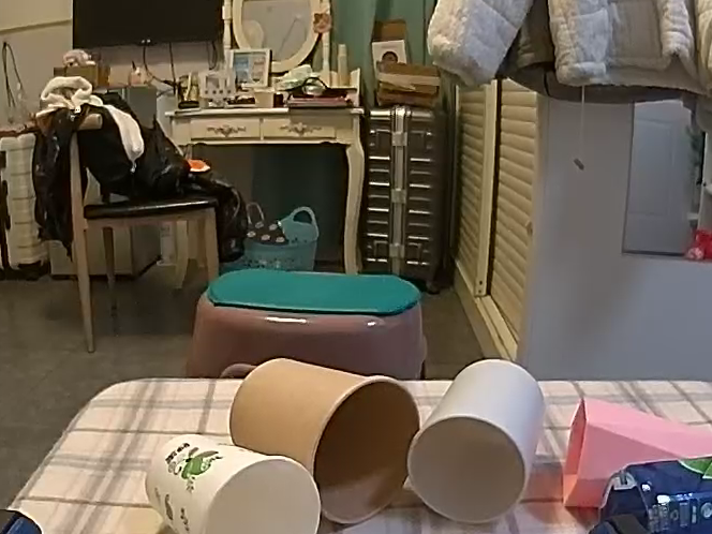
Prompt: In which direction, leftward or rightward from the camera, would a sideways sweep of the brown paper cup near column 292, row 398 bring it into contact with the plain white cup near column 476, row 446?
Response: Rightward

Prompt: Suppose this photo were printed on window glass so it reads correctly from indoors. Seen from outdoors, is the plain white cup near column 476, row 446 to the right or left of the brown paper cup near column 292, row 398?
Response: Left

